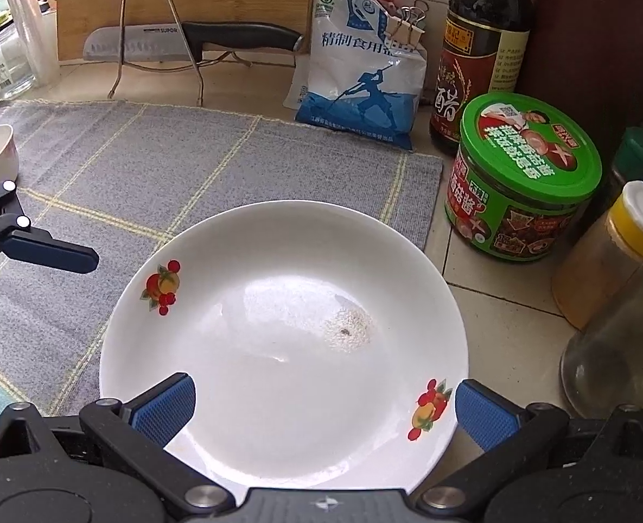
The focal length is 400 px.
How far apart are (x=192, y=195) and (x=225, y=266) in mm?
119

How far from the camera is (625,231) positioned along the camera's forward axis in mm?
183

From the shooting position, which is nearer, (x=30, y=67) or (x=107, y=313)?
(x=107, y=313)

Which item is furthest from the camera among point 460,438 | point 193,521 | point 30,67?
point 30,67

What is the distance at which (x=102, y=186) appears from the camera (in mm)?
328

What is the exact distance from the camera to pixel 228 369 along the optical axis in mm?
209

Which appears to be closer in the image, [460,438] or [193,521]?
[193,521]

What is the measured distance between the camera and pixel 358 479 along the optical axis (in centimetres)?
16.2

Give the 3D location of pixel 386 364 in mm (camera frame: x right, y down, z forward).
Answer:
(32, 51, 198)

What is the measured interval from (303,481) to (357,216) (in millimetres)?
135

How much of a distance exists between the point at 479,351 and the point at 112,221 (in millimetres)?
287

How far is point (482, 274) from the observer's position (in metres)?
0.265

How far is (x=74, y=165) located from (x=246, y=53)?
0.243 m

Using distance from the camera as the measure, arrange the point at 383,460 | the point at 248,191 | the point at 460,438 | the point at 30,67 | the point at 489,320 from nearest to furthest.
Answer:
the point at 383,460
the point at 460,438
the point at 489,320
the point at 248,191
the point at 30,67

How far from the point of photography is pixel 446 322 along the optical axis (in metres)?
0.176

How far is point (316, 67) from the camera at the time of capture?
1.159 ft

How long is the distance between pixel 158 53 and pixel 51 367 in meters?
0.353

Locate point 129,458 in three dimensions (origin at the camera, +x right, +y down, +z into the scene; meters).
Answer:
(-0.034, 0.034, 0.060)

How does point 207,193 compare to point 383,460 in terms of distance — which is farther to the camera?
point 207,193

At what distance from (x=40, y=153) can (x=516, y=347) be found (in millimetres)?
494

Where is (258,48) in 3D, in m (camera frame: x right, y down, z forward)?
(-0.063, -0.212, 0.363)

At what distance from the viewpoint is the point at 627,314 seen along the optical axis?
0.160m

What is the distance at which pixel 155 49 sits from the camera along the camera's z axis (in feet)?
1.278
